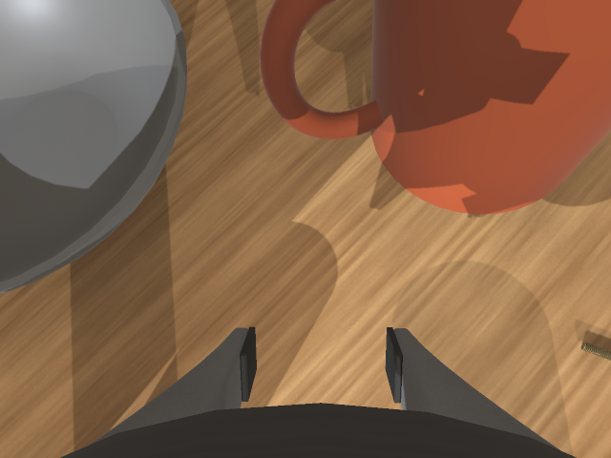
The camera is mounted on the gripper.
How far forward, along the gripper's axis, is the bowl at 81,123 from the tips of the jaws (metres)?
For the fingertips to be even with the bowl, the arm must advance 0.102m.
what's the forward distance to pixel 160,282 from the fingertips along the approach axis
(in metres)
The along-axis distance from the fingertips to pixel 160,282 works out to 0.061m.
vertical gripper-frame offset to the mug (metres)?
Relative to where the jaws point in the wrist view, the mug is 0.066m up.
sideways offset the bowl vs gripper
(in metres)
Measured sideways from the fingers, the position of the bowl is 0.112m left.
Teleop check — nudging the hand 0.04m forward, would it still be short of pixel 152,305? True or false?
True.
